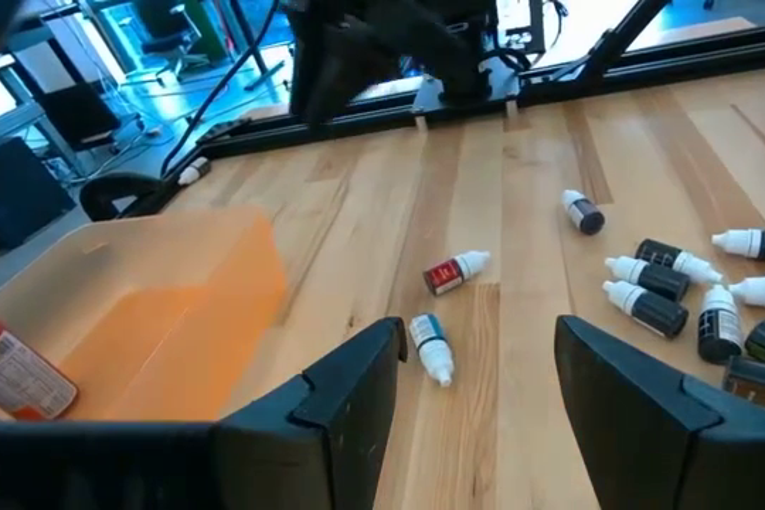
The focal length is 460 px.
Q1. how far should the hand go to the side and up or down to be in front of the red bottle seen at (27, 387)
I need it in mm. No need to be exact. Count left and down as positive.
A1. (+269, +118)

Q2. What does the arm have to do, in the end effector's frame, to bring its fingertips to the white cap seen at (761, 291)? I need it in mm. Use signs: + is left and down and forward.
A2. (-163, +44, +128)

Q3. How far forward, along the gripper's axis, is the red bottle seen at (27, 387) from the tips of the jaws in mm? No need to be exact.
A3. 143

